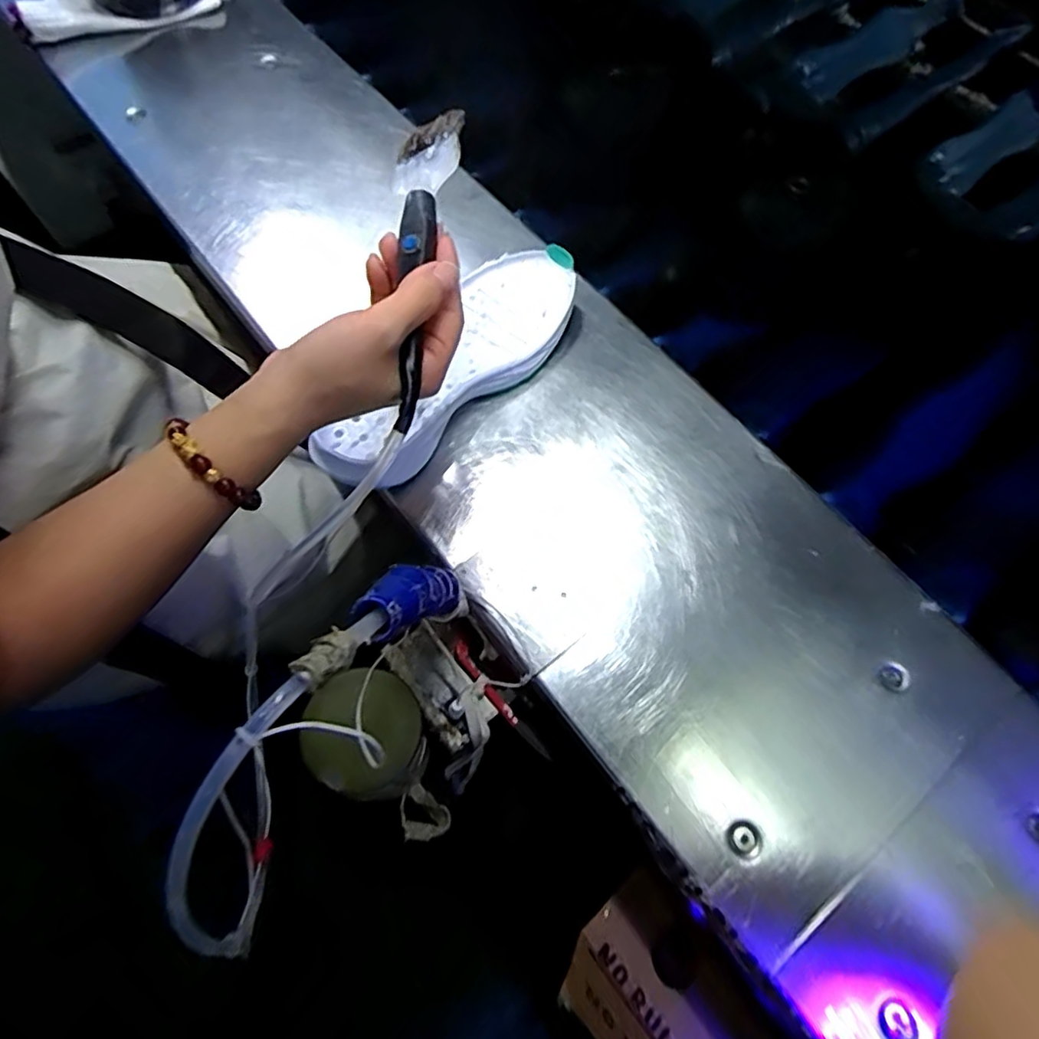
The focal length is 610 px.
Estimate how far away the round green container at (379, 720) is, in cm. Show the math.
Endpoints: (362, 667), (362, 801)
Actual size ≈ 8.7 cm
Size in the image = 801 − 667 = 134 px
Distance from the camera = focal length × actual size / size in the image = 610 × 8.7 / 134 = 39.6 cm
